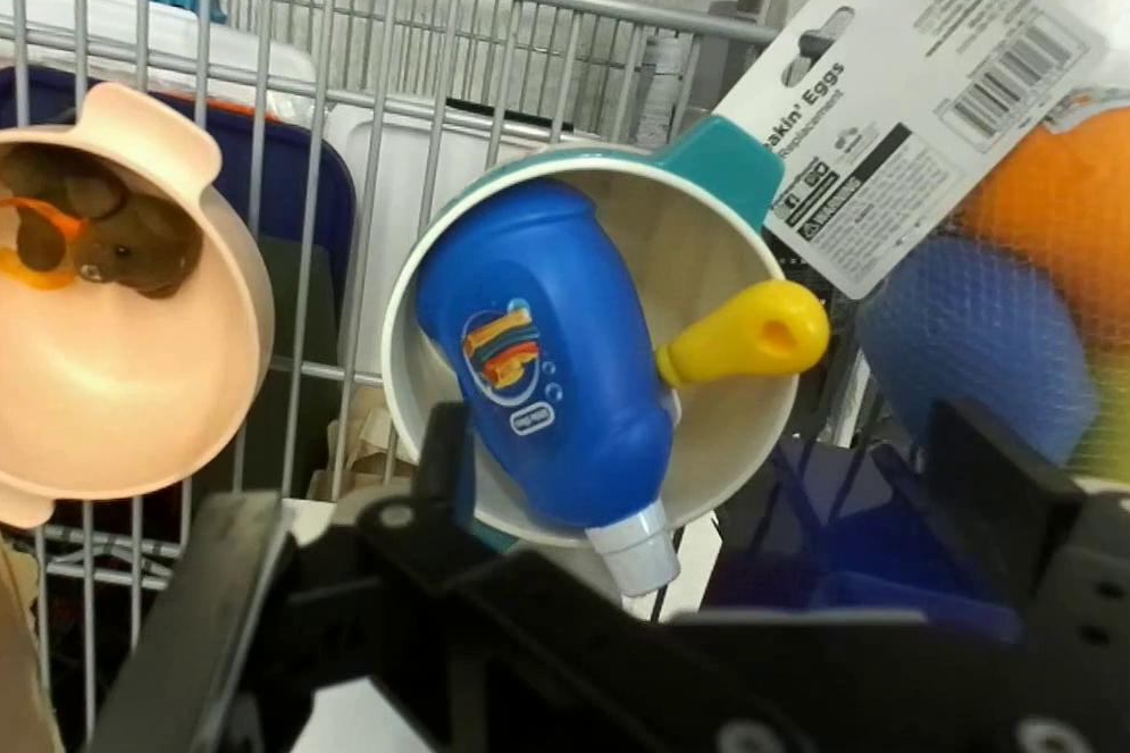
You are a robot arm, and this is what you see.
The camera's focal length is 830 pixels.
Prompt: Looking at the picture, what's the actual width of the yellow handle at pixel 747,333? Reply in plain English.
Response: 24 millimeters, roughly.

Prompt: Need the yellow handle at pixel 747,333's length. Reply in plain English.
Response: around 47 millimeters

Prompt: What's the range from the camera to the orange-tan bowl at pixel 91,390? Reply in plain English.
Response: I'd say 306 millimeters.

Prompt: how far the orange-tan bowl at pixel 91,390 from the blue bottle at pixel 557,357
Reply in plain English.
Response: approx 184 millimeters

